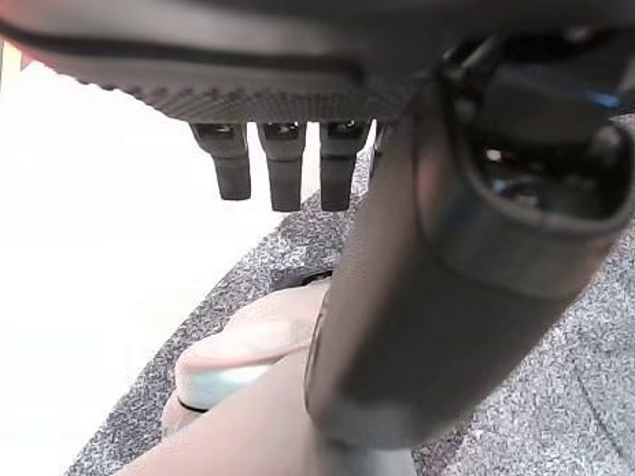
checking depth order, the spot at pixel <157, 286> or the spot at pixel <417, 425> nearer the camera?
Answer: spot at pixel <417, 425>
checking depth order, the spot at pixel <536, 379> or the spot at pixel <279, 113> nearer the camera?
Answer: spot at pixel <279, 113>
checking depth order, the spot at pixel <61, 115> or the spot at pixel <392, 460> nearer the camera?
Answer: spot at pixel <392, 460>
